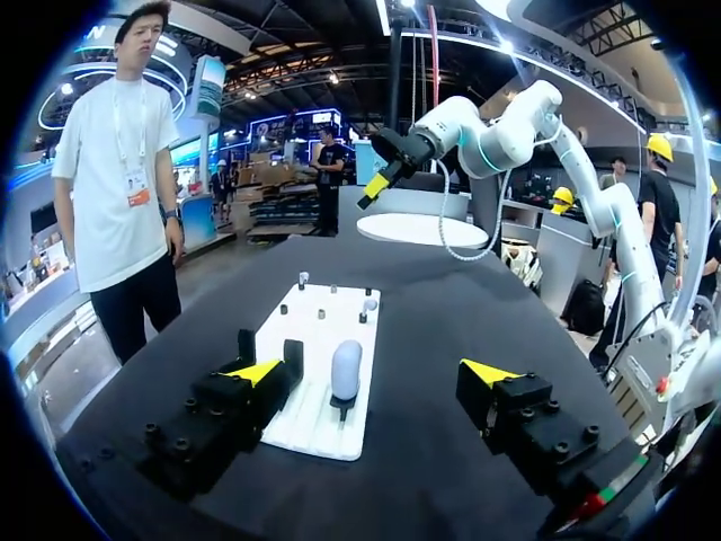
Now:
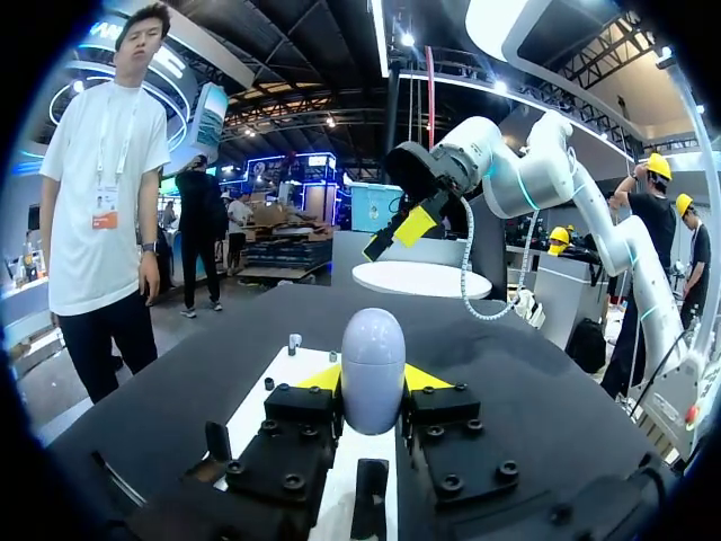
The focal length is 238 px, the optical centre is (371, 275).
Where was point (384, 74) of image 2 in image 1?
[386, 33]
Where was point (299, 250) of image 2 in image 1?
[306, 206]
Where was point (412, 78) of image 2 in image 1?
[415, 36]
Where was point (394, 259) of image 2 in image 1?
[395, 212]
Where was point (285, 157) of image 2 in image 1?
[288, 116]
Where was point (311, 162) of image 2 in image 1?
[315, 119]
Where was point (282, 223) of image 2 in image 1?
[289, 181]
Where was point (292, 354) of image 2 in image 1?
[301, 289]
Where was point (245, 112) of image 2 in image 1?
[243, 76]
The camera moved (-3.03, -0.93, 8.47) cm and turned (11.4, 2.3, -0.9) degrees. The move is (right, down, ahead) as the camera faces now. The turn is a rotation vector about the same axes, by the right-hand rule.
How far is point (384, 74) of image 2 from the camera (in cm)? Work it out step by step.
Same point in image 1: (386, 33)
Lens distortion: too large to triangulate
Depth by eye ≈ 237.4 cm
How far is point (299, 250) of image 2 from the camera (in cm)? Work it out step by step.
Same point in image 1: (306, 206)
Lens distortion: small
With the camera's turn undone = (306, 206) rotated by (-11.4, -2.3, 0.9) degrees = (299, 254)
Disparity in y = 254 - 250 = 4 px, too small to triangulate
Depth by eye ≈ 292.9 cm
